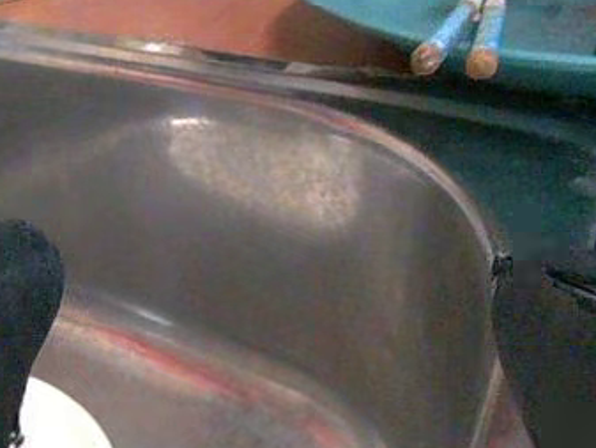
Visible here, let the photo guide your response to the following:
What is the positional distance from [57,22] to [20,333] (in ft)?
1.070

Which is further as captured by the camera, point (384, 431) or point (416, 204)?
point (384, 431)

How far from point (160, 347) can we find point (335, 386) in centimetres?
9.8

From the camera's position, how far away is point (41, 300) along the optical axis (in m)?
0.093

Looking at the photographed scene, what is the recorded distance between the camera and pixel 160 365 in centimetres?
35.4

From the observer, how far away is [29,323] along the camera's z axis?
3.47 inches

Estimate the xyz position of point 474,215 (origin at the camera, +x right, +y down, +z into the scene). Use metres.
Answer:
(0.048, -0.002, 0.205)

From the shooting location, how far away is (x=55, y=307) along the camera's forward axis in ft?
0.328

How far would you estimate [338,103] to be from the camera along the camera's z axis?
0.258 meters

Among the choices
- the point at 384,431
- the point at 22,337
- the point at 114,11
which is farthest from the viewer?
the point at 114,11

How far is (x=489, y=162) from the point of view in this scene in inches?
8.75

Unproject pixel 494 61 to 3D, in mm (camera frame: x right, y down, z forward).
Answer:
(45, -38, 170)

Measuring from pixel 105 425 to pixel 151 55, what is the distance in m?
0.172

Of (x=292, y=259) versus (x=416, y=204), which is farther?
(x=292, y=259)

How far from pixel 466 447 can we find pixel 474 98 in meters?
0.140

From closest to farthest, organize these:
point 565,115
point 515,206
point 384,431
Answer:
point 515,206 < point 565,115 < point 384,431

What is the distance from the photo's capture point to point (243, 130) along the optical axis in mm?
279

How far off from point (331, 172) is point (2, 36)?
0.639ft

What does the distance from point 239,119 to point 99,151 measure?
82 millimetres

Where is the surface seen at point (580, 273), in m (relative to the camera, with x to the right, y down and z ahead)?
(0.033, 0.006, 0.090)

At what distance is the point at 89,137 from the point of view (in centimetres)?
32.1

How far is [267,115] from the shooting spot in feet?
0.887

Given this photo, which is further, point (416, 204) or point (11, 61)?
point (11, 61)
